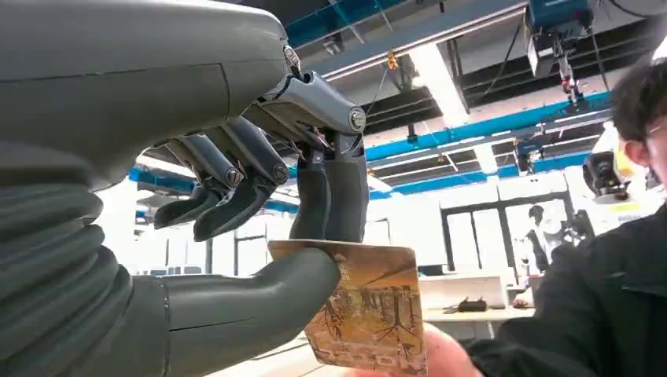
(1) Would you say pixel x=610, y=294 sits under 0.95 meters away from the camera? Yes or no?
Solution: Yes.
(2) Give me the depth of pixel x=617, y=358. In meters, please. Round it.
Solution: Approximately 0.42 meters.
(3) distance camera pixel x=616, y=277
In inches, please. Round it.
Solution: Approximately 17 inches.
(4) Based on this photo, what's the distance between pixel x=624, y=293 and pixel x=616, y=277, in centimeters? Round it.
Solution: Approximately 2 centimeters.
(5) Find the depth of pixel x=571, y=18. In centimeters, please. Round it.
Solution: Approximately 185 centimeters.
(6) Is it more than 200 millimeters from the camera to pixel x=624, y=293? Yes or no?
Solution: Yes.
